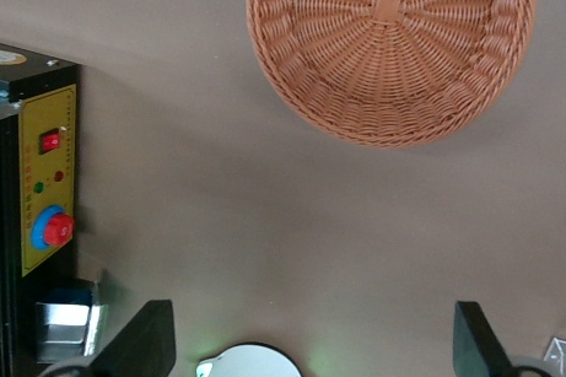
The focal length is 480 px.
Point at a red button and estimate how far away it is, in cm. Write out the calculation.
Pixel: (59, 230)
Edge pixels: (58, 214), (58, 246)
Size in pixels = 246 - 214 = 32 px
True size ≈ 4.0 cm
Depth = focal length × true size / size in pixels = 480 × 4.0 / 32 = 60.0 cm
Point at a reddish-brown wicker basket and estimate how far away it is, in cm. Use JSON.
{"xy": [392, 1], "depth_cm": 52.4}
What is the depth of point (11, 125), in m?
0.487
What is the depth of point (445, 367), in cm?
69.8
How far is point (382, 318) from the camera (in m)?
0.678
